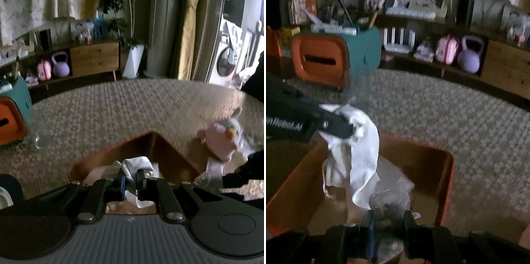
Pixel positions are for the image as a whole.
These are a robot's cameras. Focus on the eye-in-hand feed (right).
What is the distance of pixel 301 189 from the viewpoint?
25.7 cm

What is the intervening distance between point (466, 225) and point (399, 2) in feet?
6.056

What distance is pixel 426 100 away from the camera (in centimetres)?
52.3

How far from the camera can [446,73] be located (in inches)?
70.27

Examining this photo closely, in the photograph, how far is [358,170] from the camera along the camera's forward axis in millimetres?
207

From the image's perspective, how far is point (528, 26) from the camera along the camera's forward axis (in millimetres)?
1250

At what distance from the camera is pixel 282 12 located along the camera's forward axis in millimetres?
1965

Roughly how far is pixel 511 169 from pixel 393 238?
32.2 centimetres

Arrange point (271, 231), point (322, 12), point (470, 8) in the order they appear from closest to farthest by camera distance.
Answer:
1. point (271, 231)
2. point (470, 8)
3. point (322, 12)

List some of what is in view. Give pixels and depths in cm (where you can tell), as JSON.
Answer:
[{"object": "orange box", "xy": [444, 180]}, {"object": "white cloth", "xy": [361, 162], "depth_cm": 20.7}, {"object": "round patterned table", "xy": [502, 143], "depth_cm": 42.2}, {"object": "crumpled clear plastic bag", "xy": [390, 203]}]

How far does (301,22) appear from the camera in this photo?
6.565 feet

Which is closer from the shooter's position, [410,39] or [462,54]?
[462,54]

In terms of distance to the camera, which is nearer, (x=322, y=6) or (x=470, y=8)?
(x=470, y=8)

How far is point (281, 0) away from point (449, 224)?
8.362 ft

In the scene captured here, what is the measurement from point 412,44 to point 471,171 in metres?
1.560

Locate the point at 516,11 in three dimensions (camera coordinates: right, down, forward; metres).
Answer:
(0.877, -0.931, 1.367)

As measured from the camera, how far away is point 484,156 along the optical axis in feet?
1.270

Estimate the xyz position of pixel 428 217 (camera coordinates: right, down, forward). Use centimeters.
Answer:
(4.1, 11.0, 28.1)
